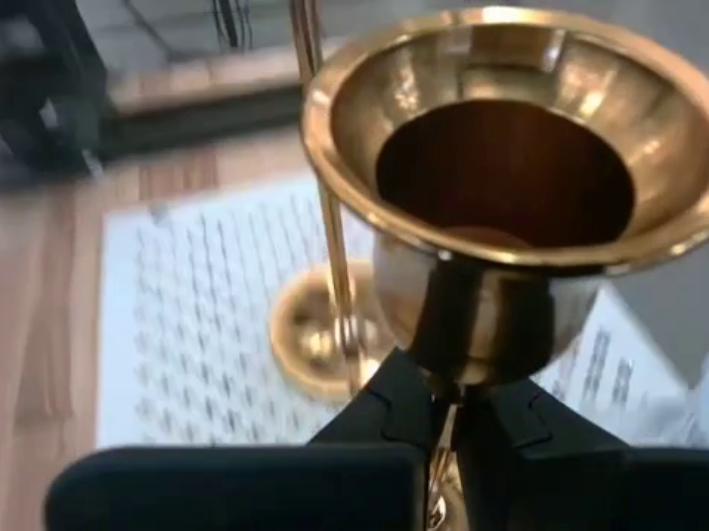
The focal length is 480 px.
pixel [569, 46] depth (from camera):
7.4cm
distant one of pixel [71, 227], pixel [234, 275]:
Pixel [71, 227]
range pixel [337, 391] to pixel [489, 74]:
13.6cm
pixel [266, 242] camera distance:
24.7cm
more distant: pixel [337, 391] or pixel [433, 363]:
Pixel [337, 391]
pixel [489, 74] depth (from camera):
7.9cm
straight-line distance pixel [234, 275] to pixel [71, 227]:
32.3cm
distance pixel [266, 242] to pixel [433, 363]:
18.6cm
